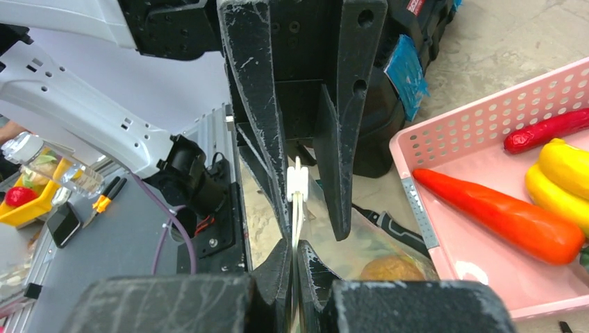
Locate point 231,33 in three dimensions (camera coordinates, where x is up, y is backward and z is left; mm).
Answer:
(59, -129, 29)

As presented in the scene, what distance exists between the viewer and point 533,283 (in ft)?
0.935

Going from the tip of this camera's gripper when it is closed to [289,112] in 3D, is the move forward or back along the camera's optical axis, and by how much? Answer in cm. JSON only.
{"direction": "forward", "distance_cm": 4.3}

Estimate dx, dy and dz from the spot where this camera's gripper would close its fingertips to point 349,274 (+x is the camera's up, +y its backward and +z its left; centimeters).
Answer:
(-9.1, -22.2, -6.2)

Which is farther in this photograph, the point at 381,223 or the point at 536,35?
the point at 536,35

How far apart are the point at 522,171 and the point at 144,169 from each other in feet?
1.580

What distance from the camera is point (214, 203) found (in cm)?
51.9

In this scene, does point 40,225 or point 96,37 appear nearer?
point 96,37

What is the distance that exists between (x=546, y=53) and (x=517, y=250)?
0.301 metres

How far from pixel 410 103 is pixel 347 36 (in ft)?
0.826

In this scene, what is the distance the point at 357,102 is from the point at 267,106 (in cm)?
4.6

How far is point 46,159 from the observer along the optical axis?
0.679 meters

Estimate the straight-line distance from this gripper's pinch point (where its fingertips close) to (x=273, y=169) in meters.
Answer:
0.038

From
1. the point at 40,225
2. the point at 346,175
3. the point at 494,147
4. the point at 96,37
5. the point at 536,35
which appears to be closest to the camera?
the point at 346,175

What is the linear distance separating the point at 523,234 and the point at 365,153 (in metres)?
0.180

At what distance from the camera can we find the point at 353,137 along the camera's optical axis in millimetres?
156

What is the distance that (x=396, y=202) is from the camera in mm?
398

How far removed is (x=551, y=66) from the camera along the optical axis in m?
0.407

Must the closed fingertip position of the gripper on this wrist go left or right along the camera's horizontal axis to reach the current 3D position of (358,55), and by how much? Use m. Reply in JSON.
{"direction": "right", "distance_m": 0.031}

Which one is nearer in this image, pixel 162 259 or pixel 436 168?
pixel 436 168

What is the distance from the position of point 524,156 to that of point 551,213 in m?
0.100

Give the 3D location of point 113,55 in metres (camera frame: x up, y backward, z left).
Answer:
(0.236, -0.611, 0.381)

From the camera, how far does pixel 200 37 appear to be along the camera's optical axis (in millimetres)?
226

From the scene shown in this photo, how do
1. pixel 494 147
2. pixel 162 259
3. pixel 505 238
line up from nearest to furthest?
pixel 505 238 → pixel 494 147 → pixel 162 259

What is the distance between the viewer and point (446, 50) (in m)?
0.514

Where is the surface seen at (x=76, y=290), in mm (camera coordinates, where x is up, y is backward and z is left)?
(-242, -601, 451)

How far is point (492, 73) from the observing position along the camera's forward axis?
444mm
